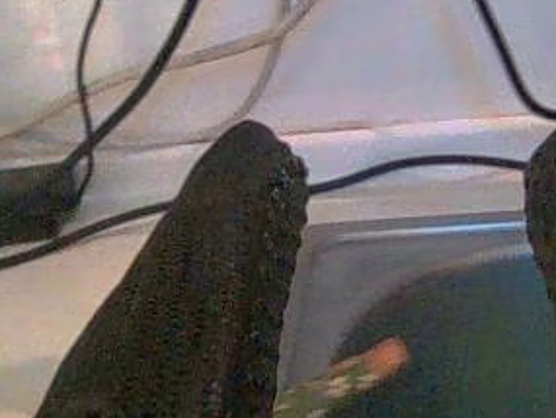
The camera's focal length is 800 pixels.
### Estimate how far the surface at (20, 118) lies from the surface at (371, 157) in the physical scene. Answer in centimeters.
23.3

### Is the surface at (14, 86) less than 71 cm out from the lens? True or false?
true

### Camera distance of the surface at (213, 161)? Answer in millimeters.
93

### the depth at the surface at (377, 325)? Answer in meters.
0.386

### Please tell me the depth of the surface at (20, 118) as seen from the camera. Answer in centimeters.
53.3

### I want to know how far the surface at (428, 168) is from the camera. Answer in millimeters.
494

